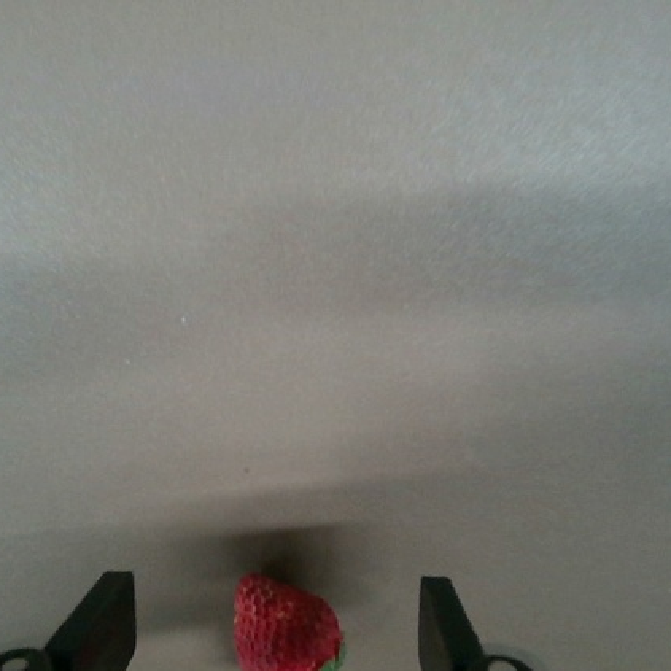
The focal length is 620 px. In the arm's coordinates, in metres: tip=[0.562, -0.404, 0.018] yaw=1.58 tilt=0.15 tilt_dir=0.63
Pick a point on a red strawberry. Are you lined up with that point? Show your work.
Red strawberry: pixel (290, 647)
Spot straight below the gripper: (275, 602)
Offset right in the picture: about 0.004 m
Offset up in the picture: about -0.010 m
Picture right, in the arm's axes = (cos(yaw), sin(yaw)) = (cos(1.58), sin(1.58)) = (-0.009, 1.000)
Picture up, in the arm's axes = (-sin(yaw), cos(yaw)) = (-1.000, -0.009)
Move = offset right * picture right + offset up * picture up = 0.004 * (-0.009, 1.000) + (-0.010) * (-1.000, -0.009) = (0.010, 0.004) m
Goal = tip + move = (0.562, -0.404) + (0.010, 0.004) = (0.572, -0.400) m
Distance to move = sqrt(0.010^2 + 0.004^2) = 0.011 m
Lined up (within 0.02 m)? 0.011 < 0.02, so yes
